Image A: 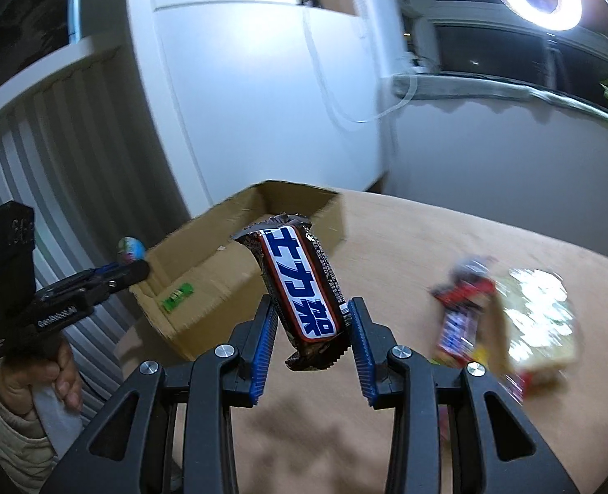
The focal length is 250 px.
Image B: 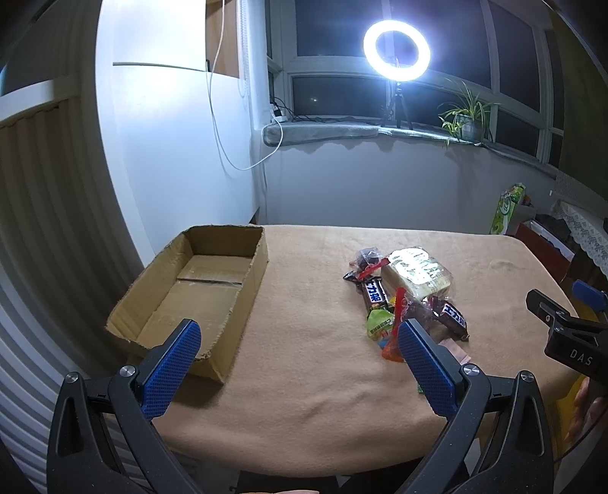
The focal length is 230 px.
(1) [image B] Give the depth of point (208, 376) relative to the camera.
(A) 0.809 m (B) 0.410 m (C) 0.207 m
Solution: C
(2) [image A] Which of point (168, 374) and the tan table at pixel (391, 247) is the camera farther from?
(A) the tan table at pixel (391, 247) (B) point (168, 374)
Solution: A
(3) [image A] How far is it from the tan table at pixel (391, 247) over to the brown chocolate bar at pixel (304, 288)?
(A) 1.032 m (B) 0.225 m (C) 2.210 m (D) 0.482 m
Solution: B
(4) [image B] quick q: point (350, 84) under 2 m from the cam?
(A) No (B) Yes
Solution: B
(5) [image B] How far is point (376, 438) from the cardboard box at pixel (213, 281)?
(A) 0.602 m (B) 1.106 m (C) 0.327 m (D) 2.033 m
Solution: C
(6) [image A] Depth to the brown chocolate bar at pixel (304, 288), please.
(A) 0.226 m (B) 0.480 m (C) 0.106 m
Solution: C
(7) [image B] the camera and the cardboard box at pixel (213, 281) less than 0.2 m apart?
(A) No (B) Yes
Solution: A
